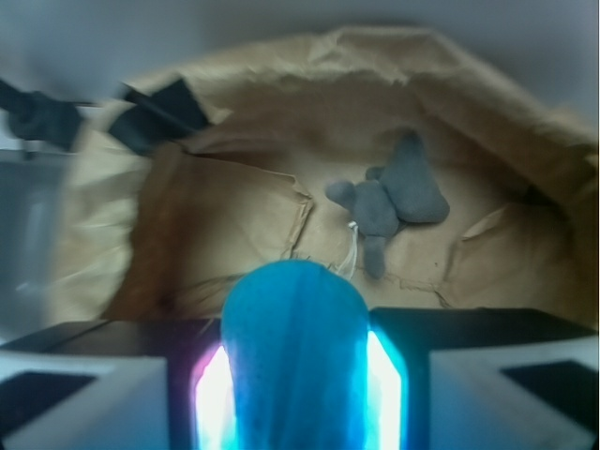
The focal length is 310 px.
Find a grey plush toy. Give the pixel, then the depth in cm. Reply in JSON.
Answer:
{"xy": [389, 201], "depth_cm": 20.0}

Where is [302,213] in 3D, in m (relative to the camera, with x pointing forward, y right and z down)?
(0.223, 0.012, -0.012)

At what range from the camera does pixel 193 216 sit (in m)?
0.228

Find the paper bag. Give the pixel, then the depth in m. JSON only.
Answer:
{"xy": [235, 216], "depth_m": 0.229}

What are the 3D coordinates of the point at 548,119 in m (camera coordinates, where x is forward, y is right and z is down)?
(0.122, 0.113, -0.047)

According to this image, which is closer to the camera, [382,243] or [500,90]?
[500,90]

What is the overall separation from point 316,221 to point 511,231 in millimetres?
131

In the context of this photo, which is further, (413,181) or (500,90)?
(413,181)

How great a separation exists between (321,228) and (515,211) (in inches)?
5.15

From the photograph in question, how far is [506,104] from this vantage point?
12.7 cm

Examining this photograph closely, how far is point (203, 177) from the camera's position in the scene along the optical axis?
233mm

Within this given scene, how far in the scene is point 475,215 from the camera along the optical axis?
0.205 meters

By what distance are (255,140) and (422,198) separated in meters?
0.120

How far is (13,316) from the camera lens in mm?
290

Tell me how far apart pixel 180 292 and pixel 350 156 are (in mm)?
155

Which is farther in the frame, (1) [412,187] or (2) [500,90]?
(1) [412,187]

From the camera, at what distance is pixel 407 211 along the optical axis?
0.659 ft

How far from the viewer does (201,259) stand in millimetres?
226

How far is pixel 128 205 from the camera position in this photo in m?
0.136

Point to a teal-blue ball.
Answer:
[292,348]
